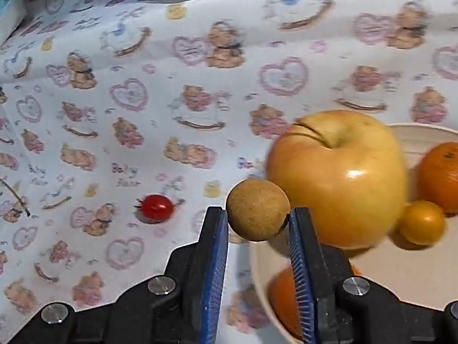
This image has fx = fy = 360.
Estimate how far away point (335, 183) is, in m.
0.182
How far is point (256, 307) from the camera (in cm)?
20.5
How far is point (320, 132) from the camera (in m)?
0.208
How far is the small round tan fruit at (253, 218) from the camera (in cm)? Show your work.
Physical size: about 2.2 cm
Edges: (246, 240), (266, 180)
Apparent size = sqrt((266 - 246)^2 + (240 - 180)^2) = 63 px
Distance from the camera = focal length * physical size / apparent size = 360 * 2.2 / 63 = 12.6 cm
